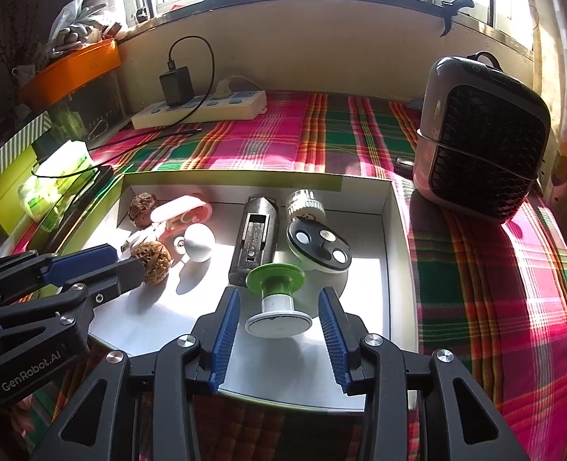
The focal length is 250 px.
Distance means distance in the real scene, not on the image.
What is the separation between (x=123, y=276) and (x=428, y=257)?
0.20 m

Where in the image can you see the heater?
[482, 135]

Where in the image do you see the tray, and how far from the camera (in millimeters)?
(396, 243), 144 millimeters

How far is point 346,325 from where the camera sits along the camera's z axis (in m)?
0.09

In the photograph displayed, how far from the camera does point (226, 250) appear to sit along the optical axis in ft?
0.57

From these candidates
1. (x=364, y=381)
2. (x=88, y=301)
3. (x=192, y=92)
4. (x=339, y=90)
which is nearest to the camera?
(x=364, y=381)

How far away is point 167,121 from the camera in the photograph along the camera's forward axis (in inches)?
14.28

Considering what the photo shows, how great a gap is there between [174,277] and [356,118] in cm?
32.1

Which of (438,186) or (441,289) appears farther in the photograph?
(438,186)

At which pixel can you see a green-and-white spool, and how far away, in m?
(277,303), 0.113 m

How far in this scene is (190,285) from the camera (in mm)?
157

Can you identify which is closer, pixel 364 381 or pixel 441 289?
pixel 364 381

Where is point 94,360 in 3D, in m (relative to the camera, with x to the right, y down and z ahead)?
(-0.131, 0.091, 0.116)

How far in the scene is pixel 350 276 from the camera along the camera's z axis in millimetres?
154

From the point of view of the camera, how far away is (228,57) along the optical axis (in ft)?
1.27

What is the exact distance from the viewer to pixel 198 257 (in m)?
0.16

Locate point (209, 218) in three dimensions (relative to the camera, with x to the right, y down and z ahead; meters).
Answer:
(-0.060, -0.010, 0.196)

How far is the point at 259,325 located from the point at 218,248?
82mm

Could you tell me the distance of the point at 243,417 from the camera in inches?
3.98

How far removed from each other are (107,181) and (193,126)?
6.33 inches
